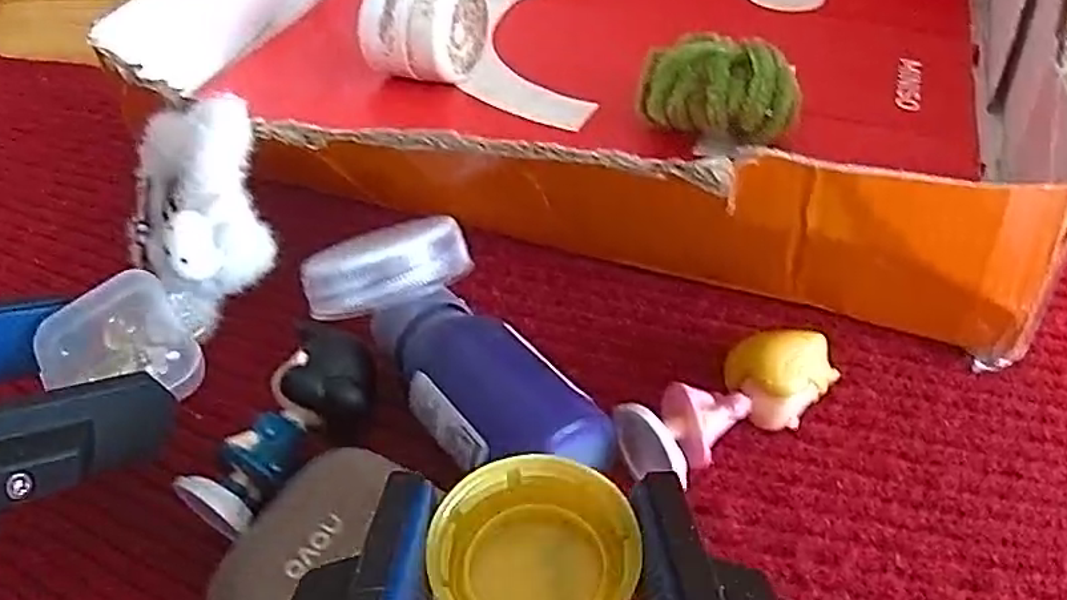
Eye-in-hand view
Question: I need the orange cardboard tray at (868, 252) at the yellow cap at (534, 558). Do I move it left or right in the picture?
[A] right [B] left
Answer: B

Question: With respect to the purple bottle, is the green fuzzy scrunchie on the right or the left as seen in the photo?
[A] left [B] right
Answer: B

Question: The green fuzzy scrunchie remains still. In the picture, must the blonde doll travel down or up to get to it?
[A] up [B] down
Answer: A

Question: Look at the dark-haired figurine: is the yellow cap at (534, 558) to its left or its right in the photo?
[A] right [B] left
Answer: A

Question: Seen from the wrist camera, is moving the orange cardboard tray at (868, 252) toward the white tape roll a move to the right or to the left?
[A] left [B] right
Answer: A

Question: To reach the white tape roll, which vertical direction in the picture must the purple bottle travel?
[A] down [B] up
Answer: B

Question: In the picture, is the yellow cap at (534, 558) further left or further right than the blonde doll?
[A] right [B] left
Answer: B

Question: would the yellow cap at (534, 558) travel farther from the camera or closer to it on its way to the white tape roll?
[A] farther [B] closer
Answer: A

